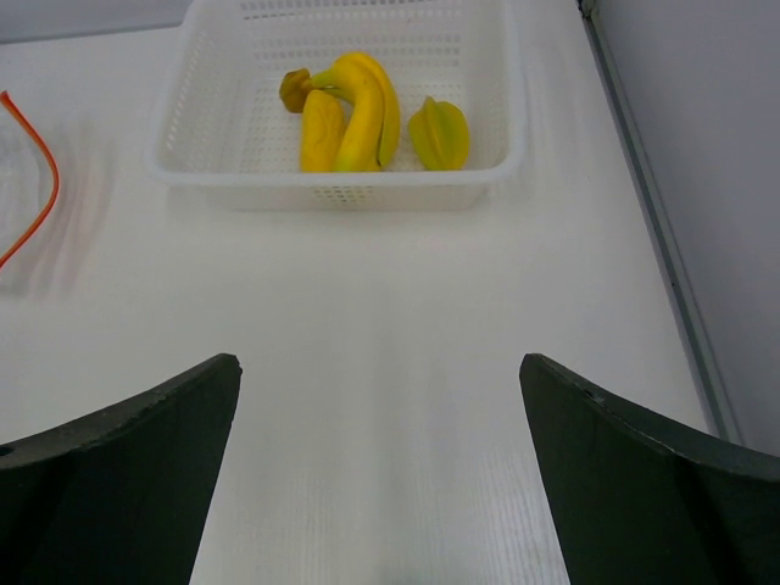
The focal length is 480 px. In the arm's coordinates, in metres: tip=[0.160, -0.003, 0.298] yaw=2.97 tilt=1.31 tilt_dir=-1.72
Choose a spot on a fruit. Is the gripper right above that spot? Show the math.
Fruit: at (436, 127)
Going straight down, the gripper lands at: (406, 462)
Gap right in the image ≈ 0.037 m
Gap up in the image ≈ 0.315 m
Image right, in the arm's axes = (cos(yaw), sin(yaw)) = (cos(2.97), sin(2.97)) = (-0.985, 0.171)
Image up, in the arm's axes = (-sin(yaw), cos(yaw)) = (-0.171, -0.985)
Move = gap right × image right + gap up × image up = 0.037 × (-0.985, 0.171) + 0.315 × (-0.171, -0.985) = (-0.090, -0.304) m
New position = tip + move = (0.160, -0.003) + (-0.090, -0.304) = (0.070, -0.307) m
Length of the move = √((-0.090)² + (-0.304)²) = 0.317 m
Lined up (within 0.02 m)? 0.317 ≥ 0.02, so no
